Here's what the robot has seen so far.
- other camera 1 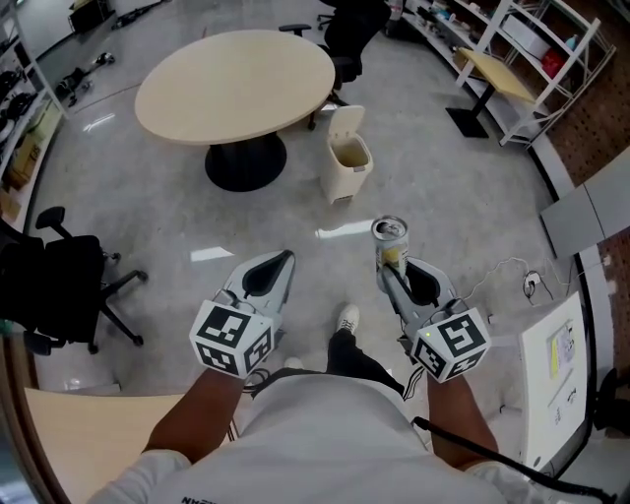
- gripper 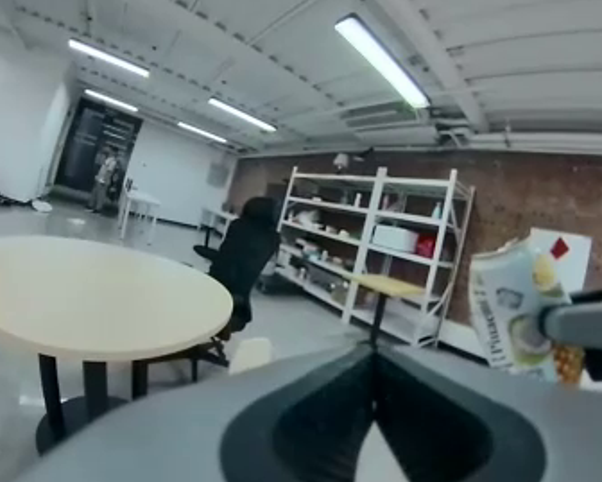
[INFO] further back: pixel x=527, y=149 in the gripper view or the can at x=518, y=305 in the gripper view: pixel x=527, y=149 in the gripper view
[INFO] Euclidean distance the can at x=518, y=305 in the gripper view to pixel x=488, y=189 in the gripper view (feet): 10
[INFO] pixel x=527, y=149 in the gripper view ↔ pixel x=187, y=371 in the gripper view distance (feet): 12
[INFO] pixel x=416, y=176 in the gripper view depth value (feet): 11
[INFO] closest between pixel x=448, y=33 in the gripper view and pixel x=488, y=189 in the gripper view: pixel x=448, y=33 in the gripper view
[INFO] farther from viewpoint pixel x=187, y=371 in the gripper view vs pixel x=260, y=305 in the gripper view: pixel x=260, y=305 in the gripper view
